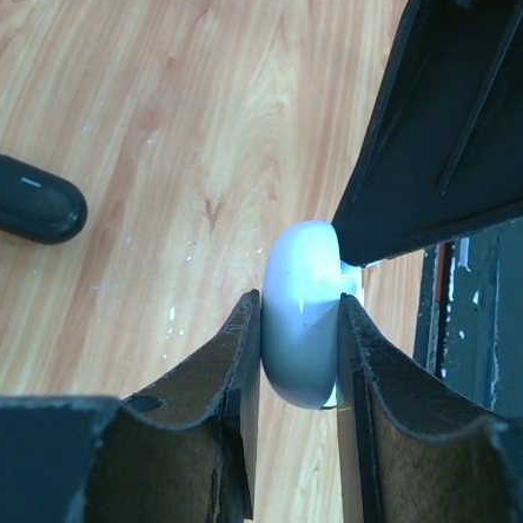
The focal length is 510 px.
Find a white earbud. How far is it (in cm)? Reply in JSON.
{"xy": [306, 280], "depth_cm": 13.4}
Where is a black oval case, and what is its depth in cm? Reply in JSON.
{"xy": [8, 193], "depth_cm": 26.7}
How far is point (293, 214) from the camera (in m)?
0.394
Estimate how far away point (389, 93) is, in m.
0.123
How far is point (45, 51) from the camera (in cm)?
31.4
